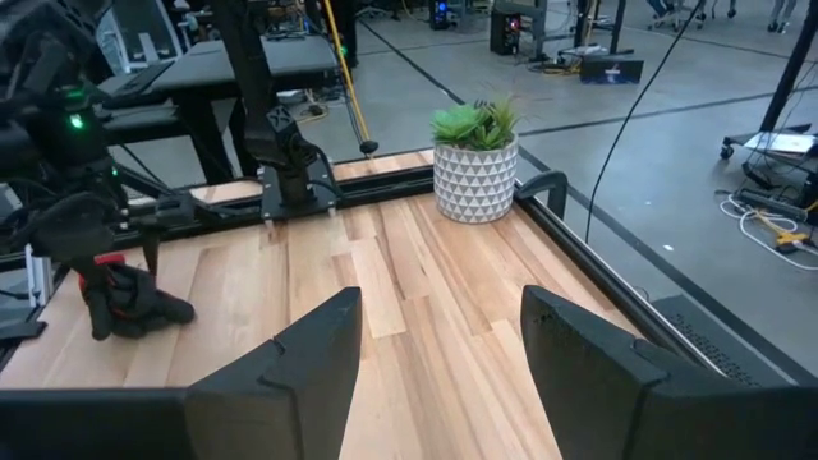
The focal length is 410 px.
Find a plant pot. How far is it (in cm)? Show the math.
Position in the image: (476, 174)
Opposite edges: (435, 184), (514, 178)
Span in pixels = sqrt((514 - 435)^2 + (184 - 178)^2) = 79 px
True span: about 12.4 cm
Depth = focal length * true span / span in pixels = 410 * 12.4 / 79 = 64.4 cm
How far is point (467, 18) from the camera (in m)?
6.96
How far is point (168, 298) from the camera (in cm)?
52.6
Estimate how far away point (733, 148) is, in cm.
253.3
